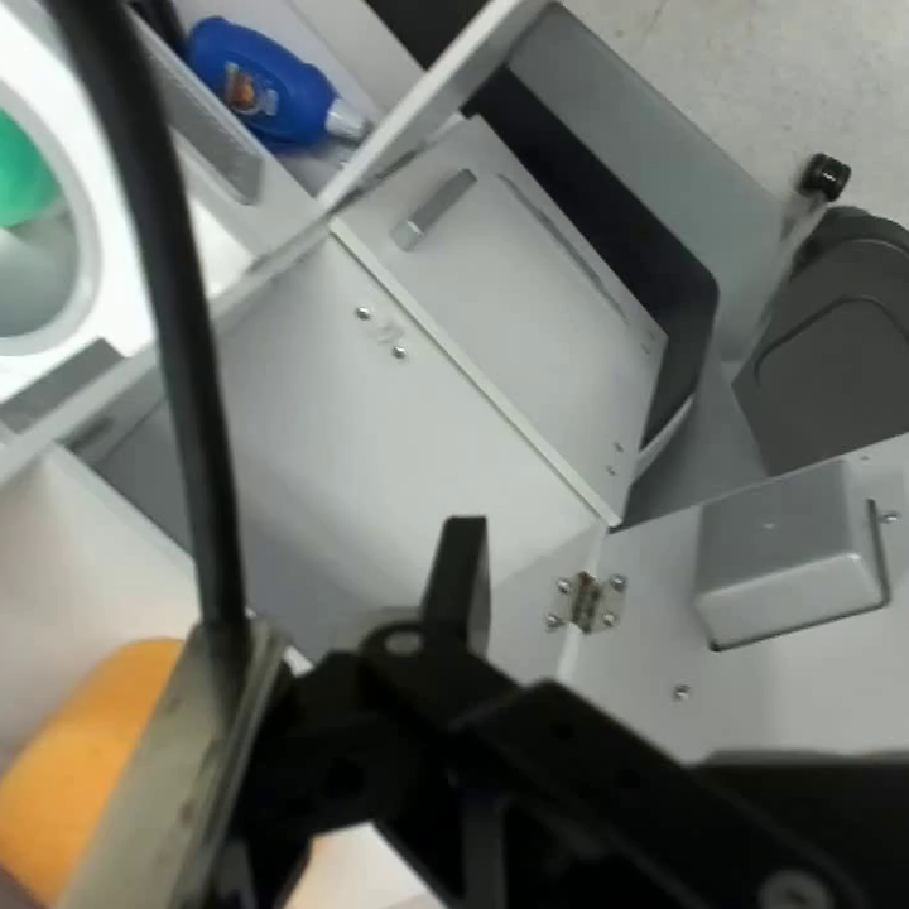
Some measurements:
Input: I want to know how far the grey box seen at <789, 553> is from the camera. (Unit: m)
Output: About 0.416 m
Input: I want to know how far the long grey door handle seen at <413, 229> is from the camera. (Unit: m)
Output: About 0.540 m
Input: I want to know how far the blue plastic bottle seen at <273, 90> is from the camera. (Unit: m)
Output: About 0.616 m
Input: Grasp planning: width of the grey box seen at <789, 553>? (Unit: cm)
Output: About 8.6 cm
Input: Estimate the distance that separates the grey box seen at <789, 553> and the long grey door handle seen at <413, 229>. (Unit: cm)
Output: About 28.7 cm
